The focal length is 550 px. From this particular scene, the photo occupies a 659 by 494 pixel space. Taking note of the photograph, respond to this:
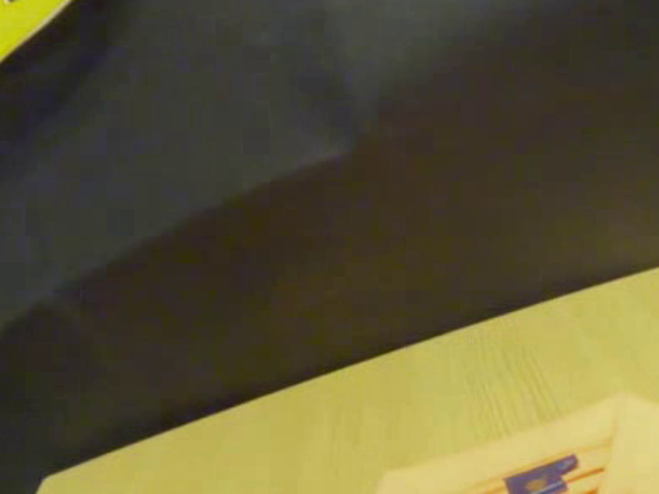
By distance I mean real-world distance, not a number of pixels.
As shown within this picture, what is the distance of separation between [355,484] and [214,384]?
0.817 feet

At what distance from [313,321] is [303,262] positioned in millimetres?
63

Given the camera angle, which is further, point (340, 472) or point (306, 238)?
point (306, 238)

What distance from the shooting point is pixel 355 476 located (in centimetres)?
33.2

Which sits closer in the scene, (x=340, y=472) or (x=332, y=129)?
(x=340, y=472)

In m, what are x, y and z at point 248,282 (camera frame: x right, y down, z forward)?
(-0.074, 0.032, 0.493)

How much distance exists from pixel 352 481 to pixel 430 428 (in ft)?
0.224

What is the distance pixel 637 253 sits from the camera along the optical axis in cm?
41.2

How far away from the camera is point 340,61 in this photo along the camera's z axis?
0.427 metres

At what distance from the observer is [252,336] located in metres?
0.509

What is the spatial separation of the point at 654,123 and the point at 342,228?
0.271m

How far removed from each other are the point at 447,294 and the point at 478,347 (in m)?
0.064

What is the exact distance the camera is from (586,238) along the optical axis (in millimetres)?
420

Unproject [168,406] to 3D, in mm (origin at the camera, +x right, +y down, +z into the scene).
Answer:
(-185, 171, 552)

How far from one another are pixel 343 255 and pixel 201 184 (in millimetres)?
151

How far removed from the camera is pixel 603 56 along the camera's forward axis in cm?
37.0

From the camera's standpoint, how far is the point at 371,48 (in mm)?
418

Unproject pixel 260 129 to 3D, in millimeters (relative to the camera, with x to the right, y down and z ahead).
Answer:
(-66, -111, 456)

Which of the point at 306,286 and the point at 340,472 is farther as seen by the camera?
the point at 306,286

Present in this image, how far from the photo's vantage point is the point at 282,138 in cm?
45.4

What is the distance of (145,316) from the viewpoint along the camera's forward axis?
1.710ft
